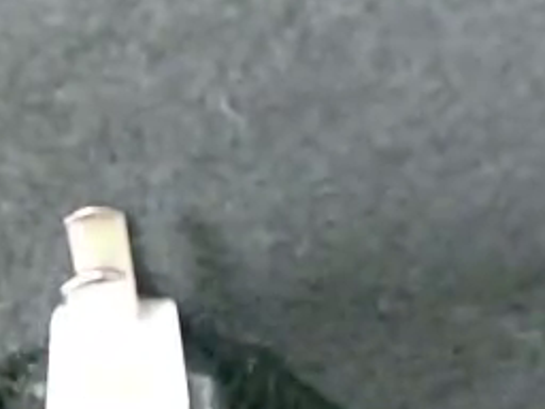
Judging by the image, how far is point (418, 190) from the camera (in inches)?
5.12

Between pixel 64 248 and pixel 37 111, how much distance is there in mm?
21

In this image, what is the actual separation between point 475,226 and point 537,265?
1.1 centimetres

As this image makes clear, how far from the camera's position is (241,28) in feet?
0.387

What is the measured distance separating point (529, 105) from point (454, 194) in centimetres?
1.5

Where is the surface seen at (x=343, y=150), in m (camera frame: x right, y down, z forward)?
(0.009, -0.007, 0.127)

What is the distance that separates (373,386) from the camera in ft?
0.484

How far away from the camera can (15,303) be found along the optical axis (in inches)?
5.42

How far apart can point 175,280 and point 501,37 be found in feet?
0.180

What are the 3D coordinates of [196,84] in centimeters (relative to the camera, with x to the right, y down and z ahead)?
(-1.0, -1.5, 12.1)

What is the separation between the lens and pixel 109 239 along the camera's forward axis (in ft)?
0.421

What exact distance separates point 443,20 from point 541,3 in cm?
1.1

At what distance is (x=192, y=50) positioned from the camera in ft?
0.389

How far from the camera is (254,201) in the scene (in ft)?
0.427

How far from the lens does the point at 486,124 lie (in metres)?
0.125

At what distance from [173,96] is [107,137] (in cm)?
1.0

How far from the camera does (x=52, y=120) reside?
0.402ft

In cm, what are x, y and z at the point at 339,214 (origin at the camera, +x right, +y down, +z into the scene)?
(0.9, 0.1, 13.1)
